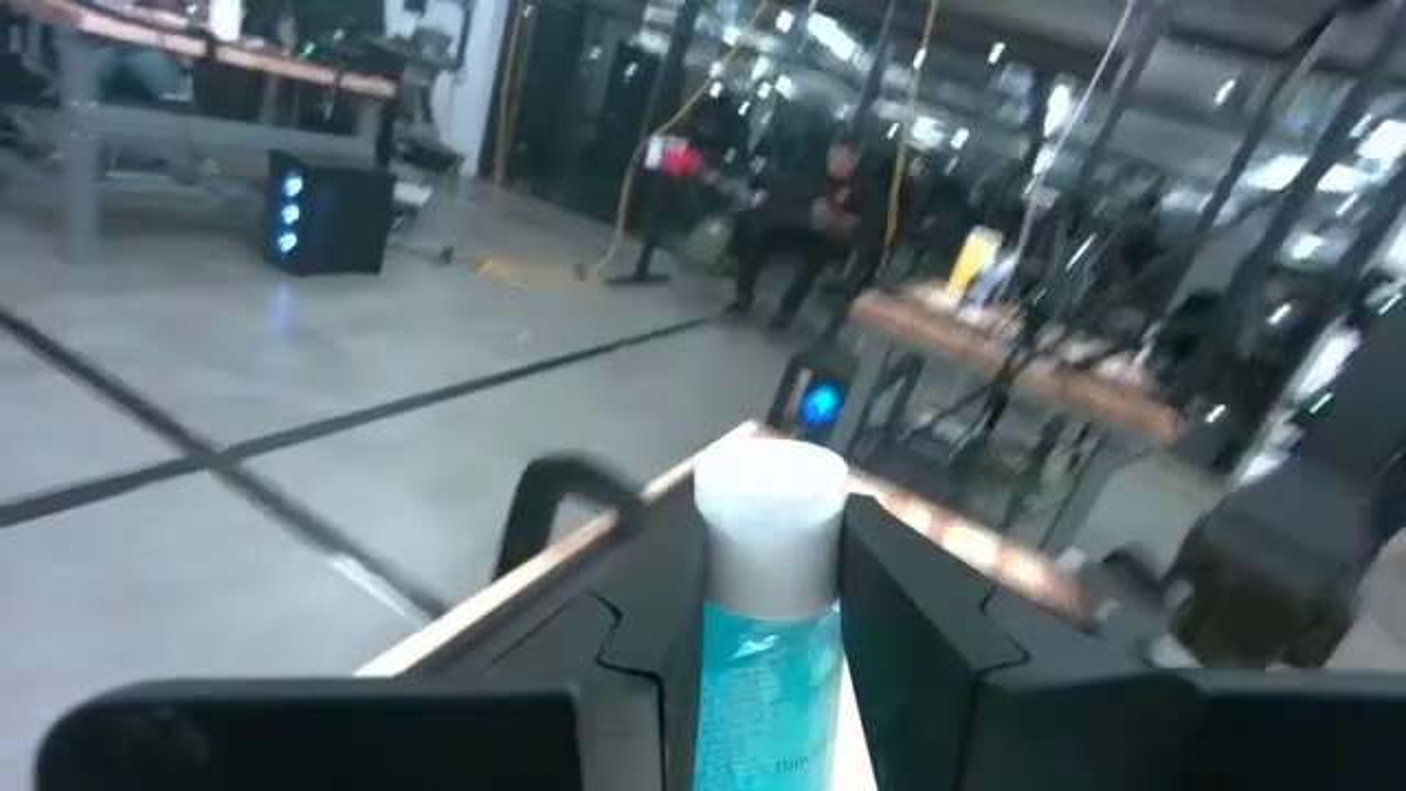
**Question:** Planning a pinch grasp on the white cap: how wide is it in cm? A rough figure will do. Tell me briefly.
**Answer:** It's about 2 centimetres across.

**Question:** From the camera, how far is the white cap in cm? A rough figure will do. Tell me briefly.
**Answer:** Roughly 10 centimetres.

